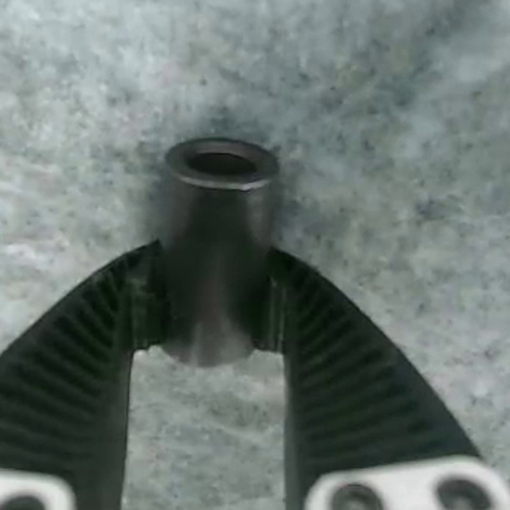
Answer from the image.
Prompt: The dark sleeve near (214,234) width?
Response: 17 mm

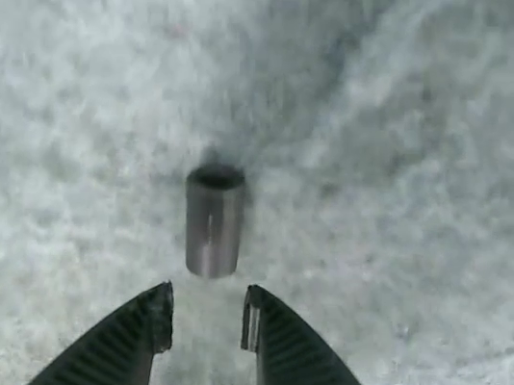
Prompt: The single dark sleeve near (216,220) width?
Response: 19 mm

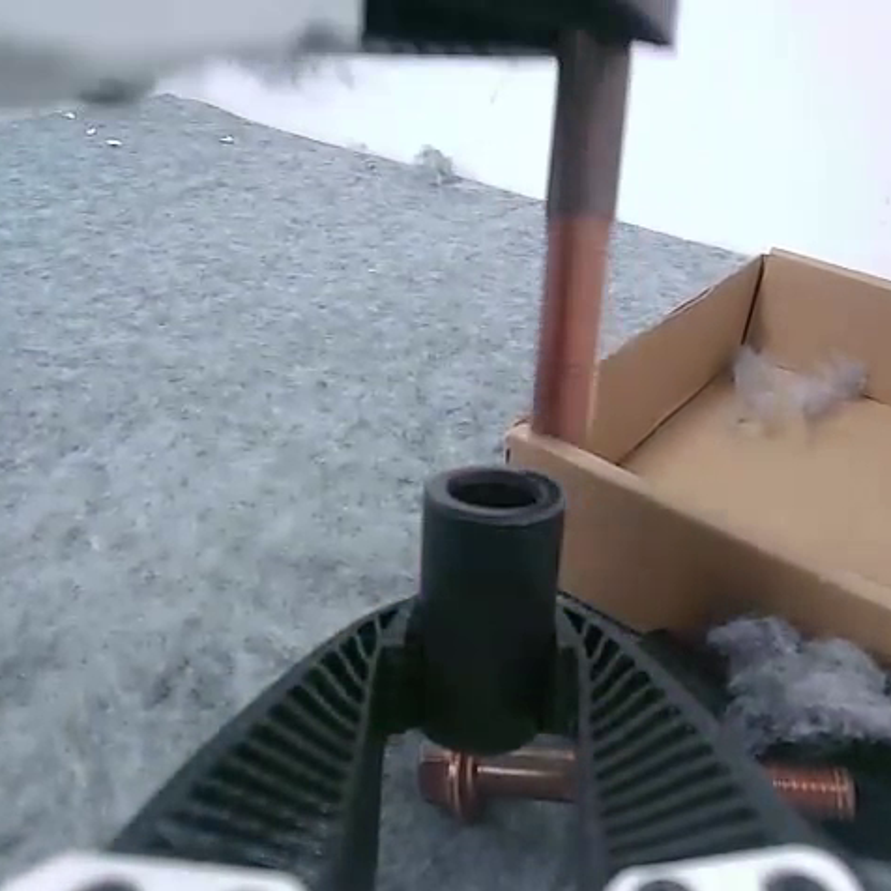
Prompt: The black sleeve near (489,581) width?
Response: 19 mm

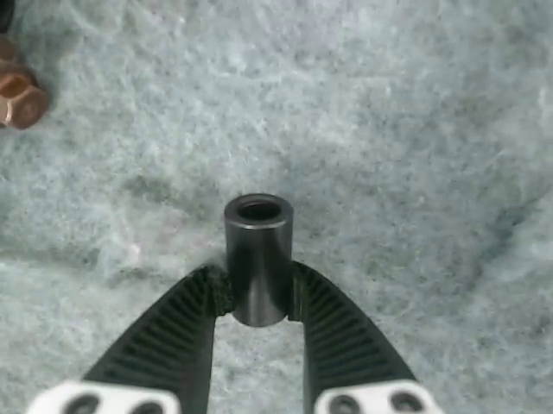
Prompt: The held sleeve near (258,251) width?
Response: 18 mm

